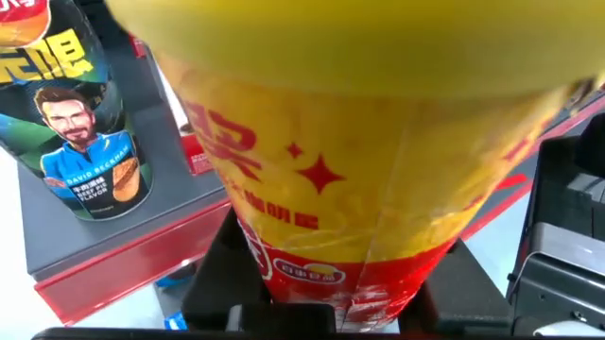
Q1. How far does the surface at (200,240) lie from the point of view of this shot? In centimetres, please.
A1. 25.3

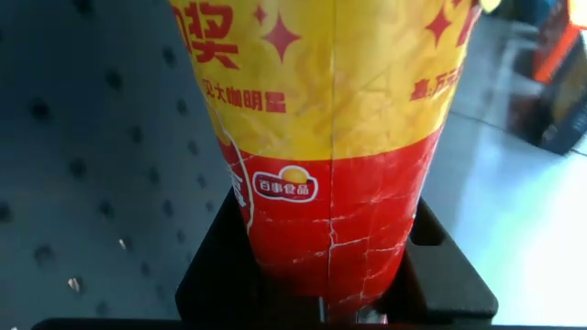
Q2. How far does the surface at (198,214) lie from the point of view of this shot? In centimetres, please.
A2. 18.0

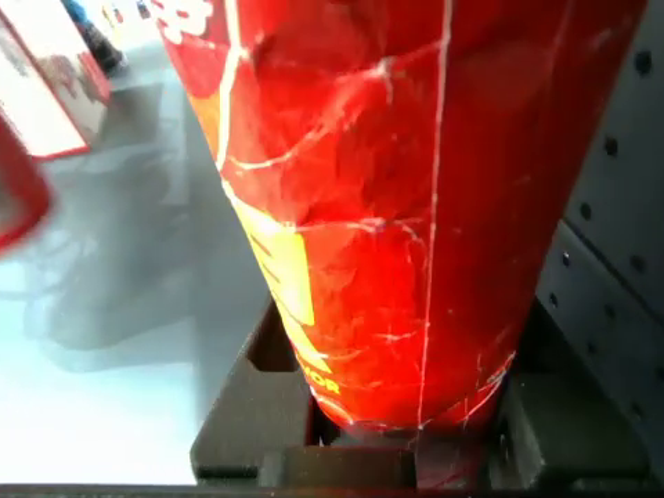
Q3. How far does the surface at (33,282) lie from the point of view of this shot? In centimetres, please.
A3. 27.7

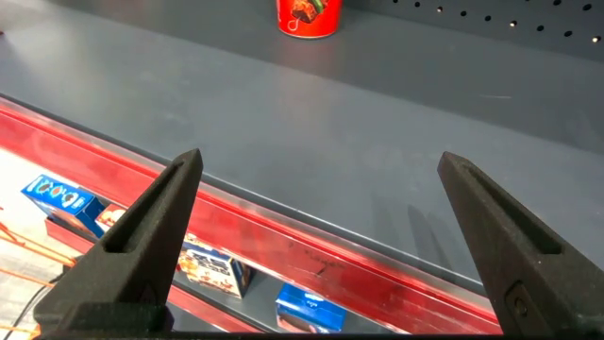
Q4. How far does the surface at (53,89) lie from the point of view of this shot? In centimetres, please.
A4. 23.3

